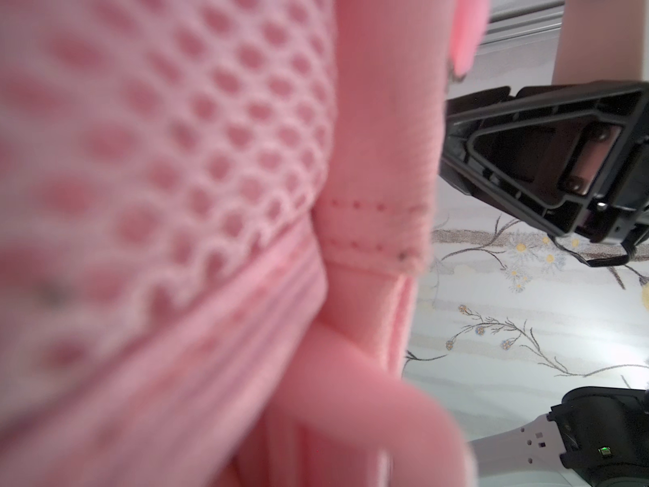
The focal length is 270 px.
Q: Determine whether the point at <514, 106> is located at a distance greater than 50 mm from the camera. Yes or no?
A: yes
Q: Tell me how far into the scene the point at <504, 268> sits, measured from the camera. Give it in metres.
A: roughly 0.647 m
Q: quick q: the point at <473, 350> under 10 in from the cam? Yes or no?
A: no
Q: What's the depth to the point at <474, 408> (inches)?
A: roughly 28.1 in
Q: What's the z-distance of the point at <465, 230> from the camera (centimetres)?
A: roughly 66.8 cm
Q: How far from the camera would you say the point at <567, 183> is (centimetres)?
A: roughly 11.8 cm
